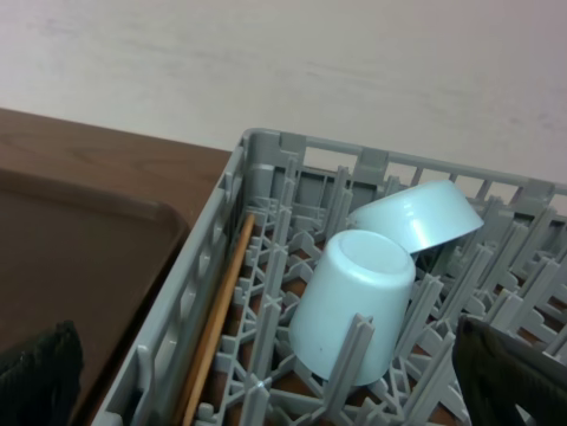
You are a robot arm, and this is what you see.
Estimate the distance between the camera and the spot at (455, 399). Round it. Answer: 27 cm
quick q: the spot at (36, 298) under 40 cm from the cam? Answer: yep
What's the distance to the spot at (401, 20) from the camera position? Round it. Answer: 51 cm
